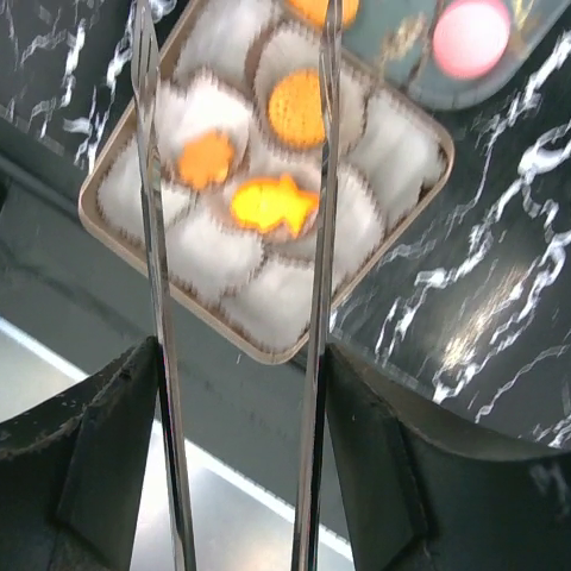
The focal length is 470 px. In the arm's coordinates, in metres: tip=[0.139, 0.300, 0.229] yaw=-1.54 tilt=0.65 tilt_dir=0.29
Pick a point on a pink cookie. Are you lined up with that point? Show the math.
Pink cookie: pixel (472, 30)
Spot straight below the gripper: (297, 252)
Error right in the image ≈ 0.107 m
Error up in the image ≈ 0.142 m
Image right, in the arm's axes = (cos(yaw), sin(yaw)) = (cos(-1.54), sin(-1.54)) = (0.031, -1.000)
Image up, in the arm's axes = (-sin(yaw), cos(yaw)) = (1.000, 0.031)
Move = error right × image right + error up × image up = 0.107 × (0.031, -1.000) + 0.142 × (1.000, 0.031) = (0.145, -0.103) m
New position = tip + move = (0.139, 0.300) + (0.145, -0.103) = (0.284, 0.197) m
Distance to move = √(0.145² + (-0.103)²) = 0.178 m
Lined up (within 0.02 m)? 0.178 ≥ 0.02, so no
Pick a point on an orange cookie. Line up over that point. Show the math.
Orange cookie: pixel (295, 118)
Spot straight below the gripper: (297, 252)
Error right in the image ≈ -0.001 m
Error up in the image ≈ 0.092 m
Image right, in the arm's axes = (cos(yaw), sin(yaw)) = (cos(-1.54), sin(-1.54)) = (0.031, -1.000)
Image up, in the arm's axes = (-sin(yaw), cos(yaw)) = (1.000, 0.031)
Move = error right × image right + error up × image up = -0.001 × (0.031, -1.000) + 0.092 × (1.000, 0.031) = (0.092, 0.004) m
New position = tip + move = (0.139, 0.300) + (0.092, 0.004) = (0.231, 0.304) m
Distance to move = √(0.092² + 0.004²) = 0.092 m
Lined up before the move (within 0.02 m)? 0.092 ≥ 0.02, so no
